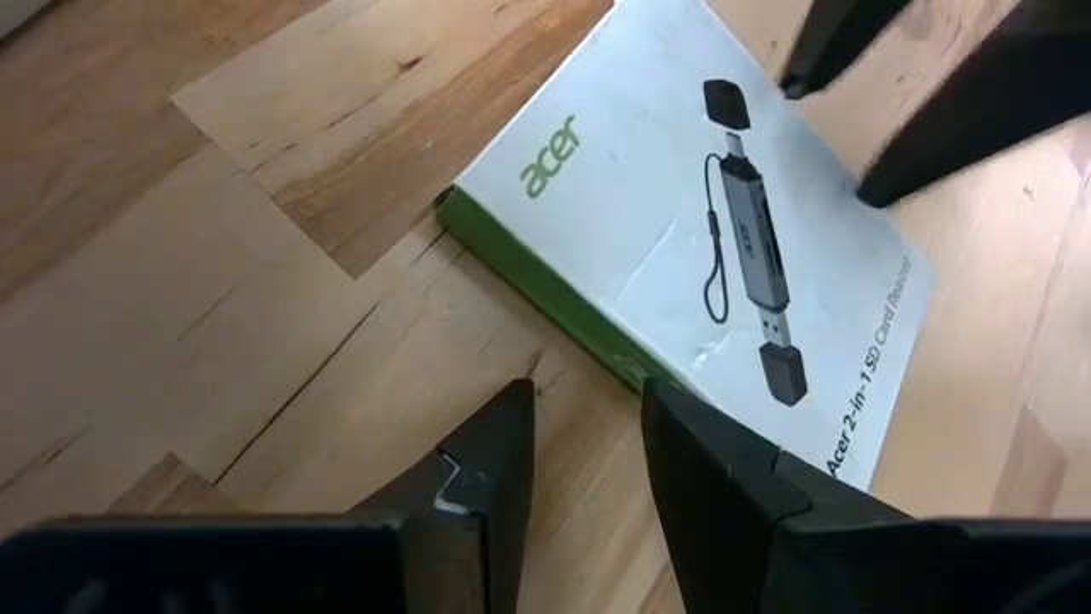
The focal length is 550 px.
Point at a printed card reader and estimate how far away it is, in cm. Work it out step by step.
Location: (752, 225)
Edge pixels: (718, 80), (793, 404)
Size in the image = √((793 − 718)² + (404 − 80)²) = 333 px
Physical size ≈ 8.5 cm
Depth = focal length × physical size / size in the image = 550 × 8.5 / 333 = 14.0 cm
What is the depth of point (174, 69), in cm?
9.5
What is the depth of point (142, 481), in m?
0.09
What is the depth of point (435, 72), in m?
0.12
